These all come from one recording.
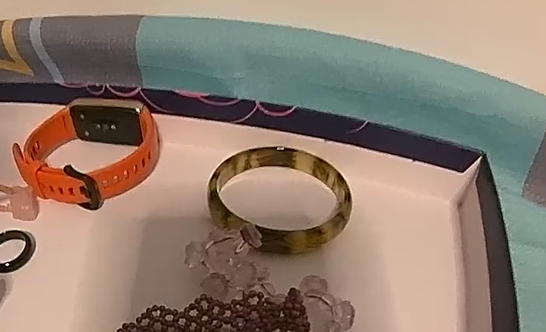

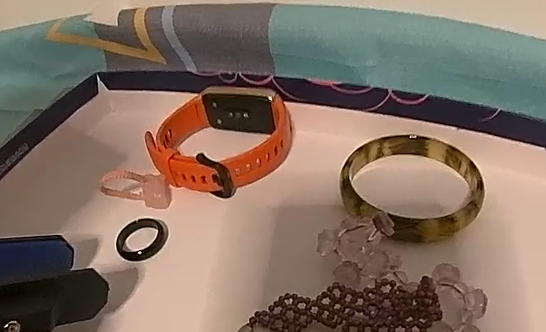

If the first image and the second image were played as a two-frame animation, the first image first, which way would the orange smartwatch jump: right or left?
right

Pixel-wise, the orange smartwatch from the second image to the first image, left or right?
left

